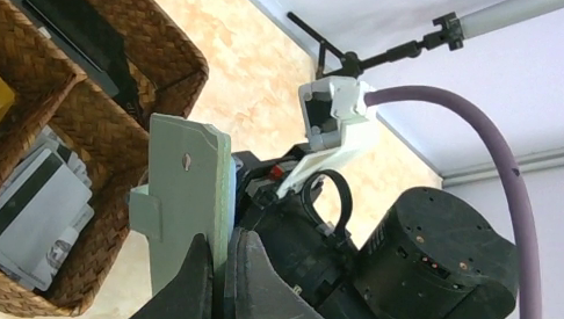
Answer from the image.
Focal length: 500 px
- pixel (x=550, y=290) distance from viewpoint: 92 cm
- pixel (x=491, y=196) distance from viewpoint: 107 cm
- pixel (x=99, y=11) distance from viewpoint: 45 cm
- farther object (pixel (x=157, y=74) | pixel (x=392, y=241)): pixel (x=157, y=74)
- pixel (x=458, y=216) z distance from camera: 26 cm
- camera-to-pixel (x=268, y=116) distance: 65 cm
